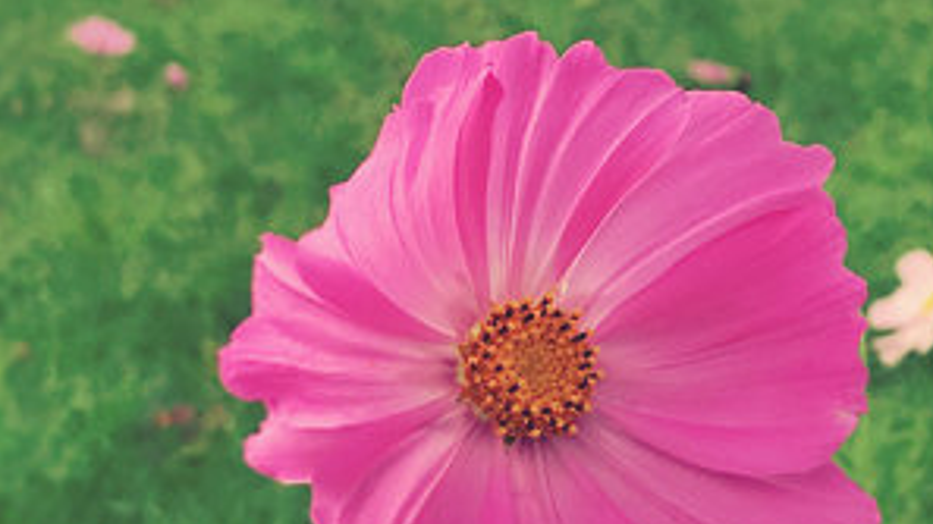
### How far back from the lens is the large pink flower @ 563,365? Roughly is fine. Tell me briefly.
0.25 metres.

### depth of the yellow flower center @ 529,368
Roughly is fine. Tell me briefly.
The yellow flower center @ 529,368 sits about 0.25 metres away.

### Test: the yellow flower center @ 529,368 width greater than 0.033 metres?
No.

